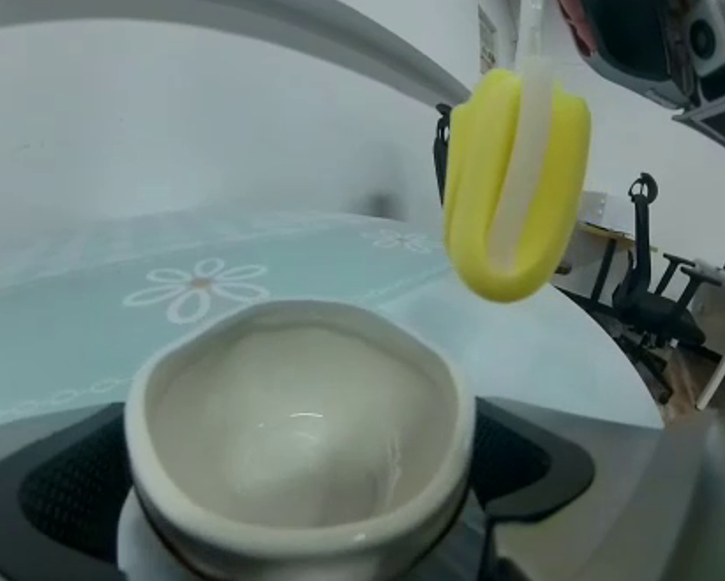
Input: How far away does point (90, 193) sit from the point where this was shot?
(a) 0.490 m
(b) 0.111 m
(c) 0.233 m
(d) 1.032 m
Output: (a)
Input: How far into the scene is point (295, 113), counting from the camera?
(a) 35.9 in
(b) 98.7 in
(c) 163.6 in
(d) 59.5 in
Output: (a)
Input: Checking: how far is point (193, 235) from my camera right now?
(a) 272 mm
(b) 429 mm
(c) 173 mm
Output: (b)
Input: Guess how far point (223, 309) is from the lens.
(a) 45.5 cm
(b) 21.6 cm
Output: (b)
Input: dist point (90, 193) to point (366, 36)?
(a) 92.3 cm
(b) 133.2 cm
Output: (b)
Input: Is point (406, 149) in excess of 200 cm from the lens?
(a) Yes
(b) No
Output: (b)
